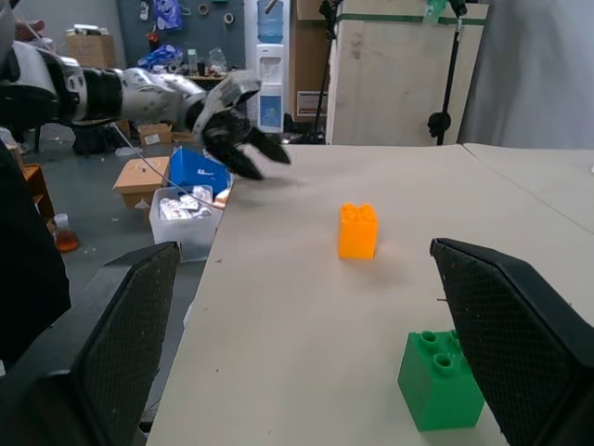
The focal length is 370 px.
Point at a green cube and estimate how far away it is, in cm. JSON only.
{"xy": [440, 379], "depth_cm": 17.3}
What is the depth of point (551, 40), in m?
0.972
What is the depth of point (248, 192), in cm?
45.9
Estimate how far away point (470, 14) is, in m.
1.075
